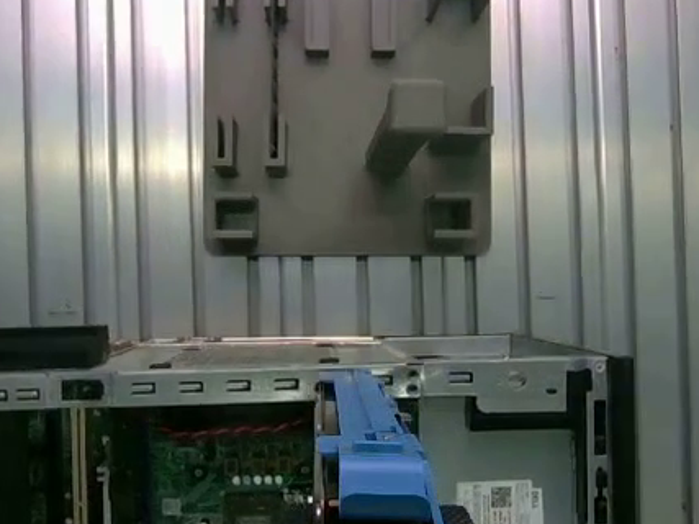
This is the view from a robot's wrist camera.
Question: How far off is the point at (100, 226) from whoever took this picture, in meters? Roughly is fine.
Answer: Roughly 0.47 m.

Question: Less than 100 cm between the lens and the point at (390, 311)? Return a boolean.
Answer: True

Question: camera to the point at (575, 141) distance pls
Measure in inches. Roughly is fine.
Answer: Roughly 19 in from the viewpoint.

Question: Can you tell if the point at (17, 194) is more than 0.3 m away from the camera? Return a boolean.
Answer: True

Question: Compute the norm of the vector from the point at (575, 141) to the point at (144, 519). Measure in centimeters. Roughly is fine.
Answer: About 41 cm, straight-line.

